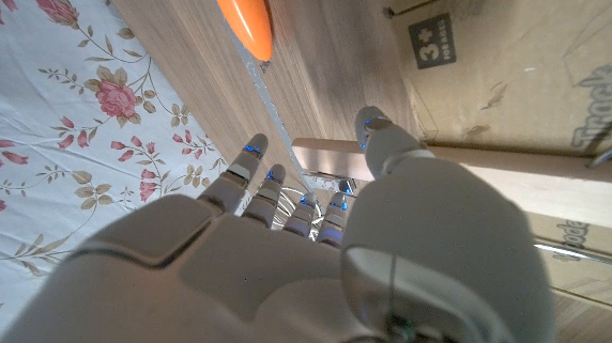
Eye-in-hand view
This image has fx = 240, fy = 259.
Which has more distance from the camera: the smooth orange toy carrot at (246,16) or the point at (117,154)?
a. the smooth orange toy carrot at (246,16) b. the point at (117,154)
b. the point at (117,154)
Which has more distance from the camera: the flat brown cardboard box at (534,51) or the point at (28,255)?
a. the flat brown cardboard box at (534,51) b. the point at (28,255)
b. the point at (28,255)
Which has more distance from the camera: the point at (169,190) or the point at (510,115)?
a. the point at (510,115) b. the point at (169,190)
b. the point at (169,190)
